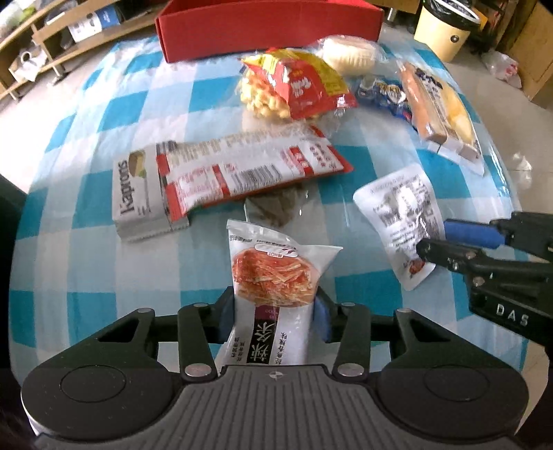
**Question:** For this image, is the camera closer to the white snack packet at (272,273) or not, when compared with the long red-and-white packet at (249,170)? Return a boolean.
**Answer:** true

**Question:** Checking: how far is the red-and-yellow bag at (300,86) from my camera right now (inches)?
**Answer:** Somewhere near 6.8 in.

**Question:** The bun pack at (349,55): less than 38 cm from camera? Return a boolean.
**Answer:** true

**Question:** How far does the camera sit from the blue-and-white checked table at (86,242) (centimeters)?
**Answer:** Depth: 17.5 cm.

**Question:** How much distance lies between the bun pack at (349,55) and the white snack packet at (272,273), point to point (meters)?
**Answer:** My estimate is 0.235 m.

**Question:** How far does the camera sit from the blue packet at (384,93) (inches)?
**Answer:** Roughly 8.7 in from the viewpoint.

